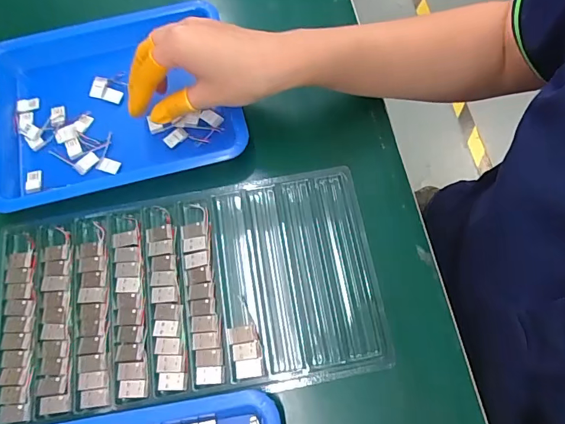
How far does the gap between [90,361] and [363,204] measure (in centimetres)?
24.8

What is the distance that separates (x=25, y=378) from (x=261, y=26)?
37.8 centimetres

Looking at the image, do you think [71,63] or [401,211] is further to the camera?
[71,63]

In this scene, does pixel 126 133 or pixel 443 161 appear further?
pixel 443 161

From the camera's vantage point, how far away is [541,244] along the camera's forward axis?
22.0 cm

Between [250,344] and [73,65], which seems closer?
[250,344]

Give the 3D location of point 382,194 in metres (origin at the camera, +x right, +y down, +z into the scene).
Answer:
(0.087, -0.015, 0.364)

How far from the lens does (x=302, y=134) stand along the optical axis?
407 millimetres

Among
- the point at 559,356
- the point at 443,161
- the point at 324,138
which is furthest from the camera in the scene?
the point at 443,161

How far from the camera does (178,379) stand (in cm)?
31.2

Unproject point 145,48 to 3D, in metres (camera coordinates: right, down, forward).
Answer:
(-0.107, -0.129, 0.338)

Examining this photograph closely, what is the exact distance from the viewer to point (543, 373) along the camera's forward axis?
0.725 feet

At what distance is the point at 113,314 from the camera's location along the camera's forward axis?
1.086ft

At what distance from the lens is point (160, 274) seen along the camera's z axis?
1.113 feet

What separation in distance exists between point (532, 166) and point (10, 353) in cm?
37.9

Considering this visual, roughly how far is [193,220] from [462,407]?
9.61 inches

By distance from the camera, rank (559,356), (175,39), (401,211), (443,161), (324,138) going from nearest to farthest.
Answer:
(559,356), (175,39), (401,211), (324,138), (443,161)

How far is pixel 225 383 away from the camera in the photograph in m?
0.31

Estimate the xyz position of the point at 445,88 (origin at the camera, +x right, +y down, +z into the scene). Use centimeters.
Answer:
(14.5, -11.0, 36.8)

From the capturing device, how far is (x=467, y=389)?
290 mm

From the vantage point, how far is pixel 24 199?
351 mm

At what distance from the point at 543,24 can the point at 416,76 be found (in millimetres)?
103

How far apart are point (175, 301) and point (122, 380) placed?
2.59 inches
